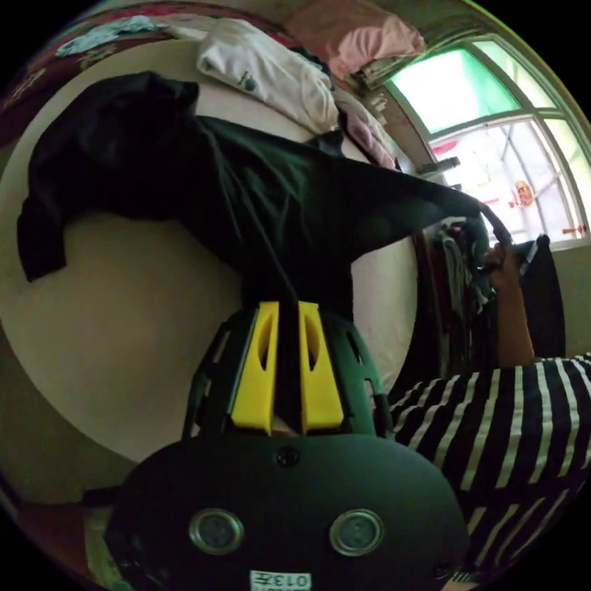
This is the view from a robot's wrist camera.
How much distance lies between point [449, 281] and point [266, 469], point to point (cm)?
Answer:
91.7 cm
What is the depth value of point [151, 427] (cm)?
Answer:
12.7 cm
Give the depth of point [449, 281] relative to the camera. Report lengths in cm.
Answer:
67.5 cm
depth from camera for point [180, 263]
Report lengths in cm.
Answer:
16.8 cm
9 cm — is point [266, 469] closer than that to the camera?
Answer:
Yes
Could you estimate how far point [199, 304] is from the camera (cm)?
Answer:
17.6 cm
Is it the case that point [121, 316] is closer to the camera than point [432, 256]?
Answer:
Yes
